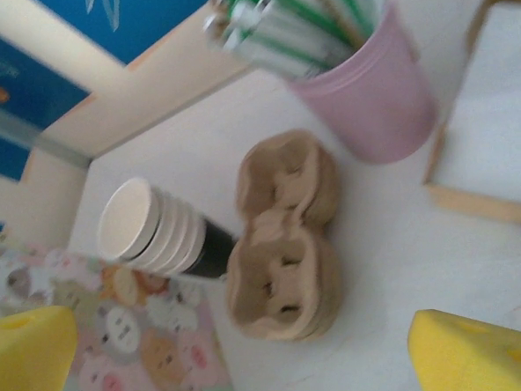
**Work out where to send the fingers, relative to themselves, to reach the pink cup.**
Right: 0.117 m; up: 0.014 m; forward: 0.241 m

